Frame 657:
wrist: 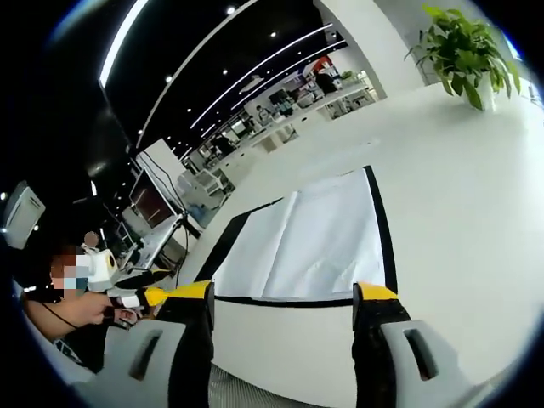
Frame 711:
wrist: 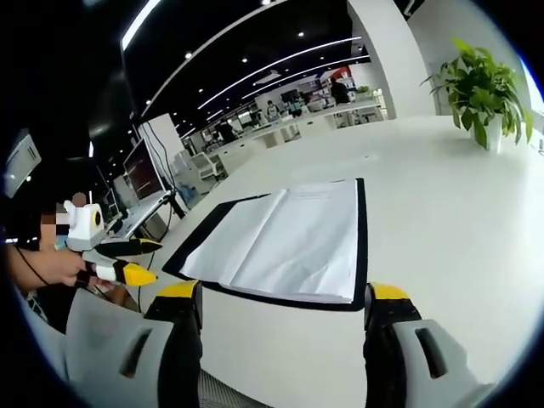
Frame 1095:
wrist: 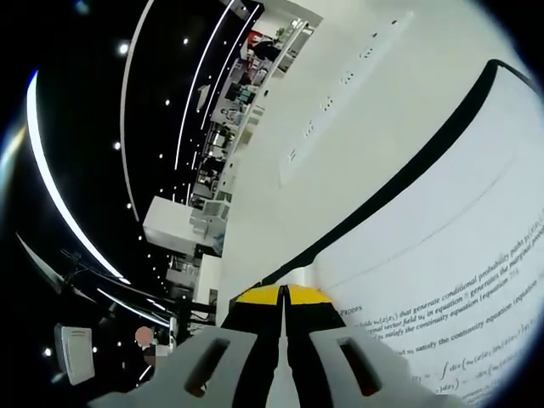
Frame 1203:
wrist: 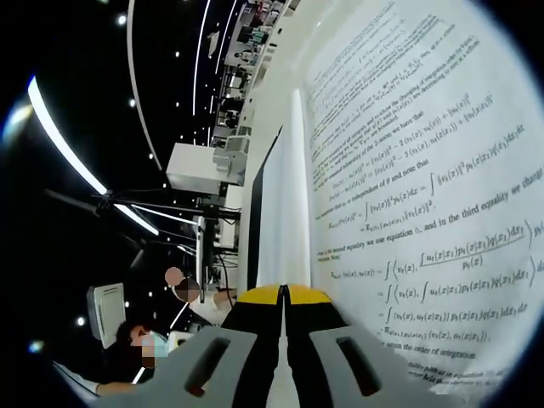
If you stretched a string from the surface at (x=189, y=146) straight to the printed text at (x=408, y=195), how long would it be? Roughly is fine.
It's about 514 centimetres.
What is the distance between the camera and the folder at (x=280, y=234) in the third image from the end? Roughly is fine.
Its depth is about 33 centimetres.
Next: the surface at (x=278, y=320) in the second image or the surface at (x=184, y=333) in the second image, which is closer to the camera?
The surface at (x=184, y=333) in the second image, I think.
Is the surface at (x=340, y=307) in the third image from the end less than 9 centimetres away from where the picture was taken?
no
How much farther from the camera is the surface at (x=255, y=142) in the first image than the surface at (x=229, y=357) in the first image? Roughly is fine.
Close to 253 centimetres.
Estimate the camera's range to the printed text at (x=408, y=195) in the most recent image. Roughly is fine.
Roughly 5 centimetres from the viewpoint.
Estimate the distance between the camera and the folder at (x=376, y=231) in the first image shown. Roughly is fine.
The depth is 23 centimetres.
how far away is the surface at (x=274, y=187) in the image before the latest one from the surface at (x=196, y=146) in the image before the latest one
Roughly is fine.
It comes to 581 centimetres.
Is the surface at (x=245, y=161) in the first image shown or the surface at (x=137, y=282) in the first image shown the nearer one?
Pretty sure it's the surface at (x=137, y=282) in the first image shown.
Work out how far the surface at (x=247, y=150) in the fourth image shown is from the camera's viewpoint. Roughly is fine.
Depth: 320 centimetres.
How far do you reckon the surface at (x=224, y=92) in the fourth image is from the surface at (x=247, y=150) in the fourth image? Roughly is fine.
Roughly 322 centimetres.
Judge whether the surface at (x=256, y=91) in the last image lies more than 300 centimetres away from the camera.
no
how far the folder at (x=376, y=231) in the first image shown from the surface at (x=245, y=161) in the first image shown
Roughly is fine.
About 267 centimetres.
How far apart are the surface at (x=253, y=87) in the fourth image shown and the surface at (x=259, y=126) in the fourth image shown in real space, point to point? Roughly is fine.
My estimate is 217 centimetres.
